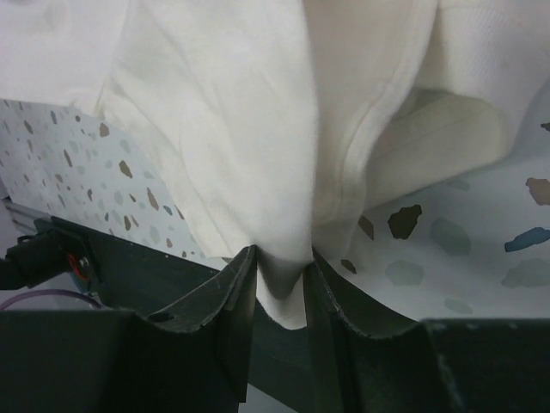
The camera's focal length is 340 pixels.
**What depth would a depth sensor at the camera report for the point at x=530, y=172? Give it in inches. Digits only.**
4.5

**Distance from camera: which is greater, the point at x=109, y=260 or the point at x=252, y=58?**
point at x=109, y=260

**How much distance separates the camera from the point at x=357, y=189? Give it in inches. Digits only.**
5.2

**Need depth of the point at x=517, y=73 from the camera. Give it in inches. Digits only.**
4.1

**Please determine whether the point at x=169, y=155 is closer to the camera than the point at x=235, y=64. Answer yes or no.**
No.

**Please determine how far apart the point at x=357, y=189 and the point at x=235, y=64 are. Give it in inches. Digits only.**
2.8

